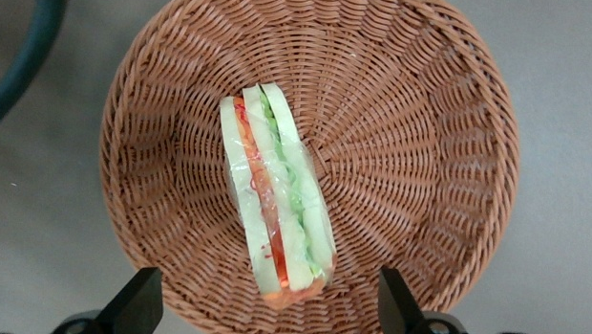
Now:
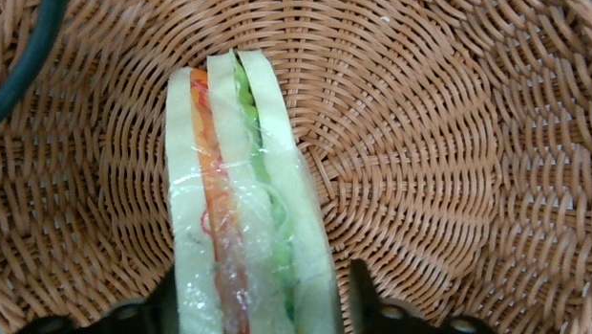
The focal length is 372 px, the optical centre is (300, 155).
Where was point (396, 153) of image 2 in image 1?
[366, 141]
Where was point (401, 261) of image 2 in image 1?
[376, 212]
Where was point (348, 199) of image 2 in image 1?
[337, 173]
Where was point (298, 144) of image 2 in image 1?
[302, 139]
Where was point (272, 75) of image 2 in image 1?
[283, 98]
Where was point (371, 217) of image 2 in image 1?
[354, 184]
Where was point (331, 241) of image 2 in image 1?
[329, 201]
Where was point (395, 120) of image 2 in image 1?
[364, 119]
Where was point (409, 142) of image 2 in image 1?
[374, 133]
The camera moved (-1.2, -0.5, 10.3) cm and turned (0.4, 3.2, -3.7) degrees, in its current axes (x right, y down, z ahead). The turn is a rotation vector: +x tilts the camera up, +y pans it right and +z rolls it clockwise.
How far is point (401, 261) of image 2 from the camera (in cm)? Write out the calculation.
Match in image 1: (376, 212)
Lens distortion: small
With the camera's turn undone = (376, 212) rotated by (-0.4, -3.2, 3.7) degrees = (351, 218)
Disparity in x = 351 - 401 = -50 px
Pixels from centre = 351 - 300 = 51 px
Depth = (focal length * move right - pixels from centre * move ahead) / disparity = (372 * (-1.2) - 51 * 10.3) / (-50) = (-446.4 - 525.3) / (-50) = -971.7 / (-50) = 19.4 cm
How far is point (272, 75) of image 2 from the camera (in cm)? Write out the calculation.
Match in image 1: (283, 98)
Lens distortion: small
With the camera's turn undone = (283, 98) rotated by (-0.4, -3.2, 3.7) degrees = (266, 99)
Disparity in y = 99 - 75 = 24 px
Pixels from centre = 99 - 155 = -56 px
Depth = (focal length * move down - pixels from centre * move ahead) / disparity = (372 * (-0.5) - (-56) * 10.3) / 24 = (-186 - (-576.8)) / 24 = 390.8 / 24 = 16.3 cm
